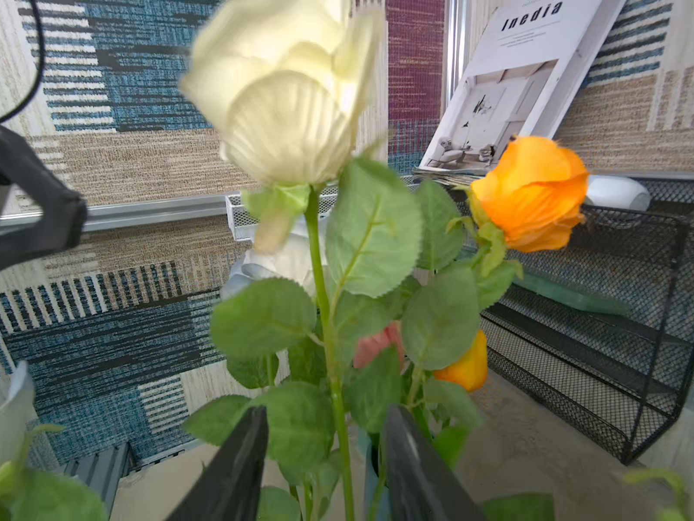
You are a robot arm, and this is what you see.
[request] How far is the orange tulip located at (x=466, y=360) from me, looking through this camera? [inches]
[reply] The depth is 7.4 inches.
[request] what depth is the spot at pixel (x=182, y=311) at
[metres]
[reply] I'd estimate 0.508 metres.
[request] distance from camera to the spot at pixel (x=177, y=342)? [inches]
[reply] Looks like 20.3 inches.
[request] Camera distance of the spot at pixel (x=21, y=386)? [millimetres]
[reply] Close to 130 millimetres.
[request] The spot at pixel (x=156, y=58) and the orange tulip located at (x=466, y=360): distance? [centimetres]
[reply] Looks like 52.4 centimetres.
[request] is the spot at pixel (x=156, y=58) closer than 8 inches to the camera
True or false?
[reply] false
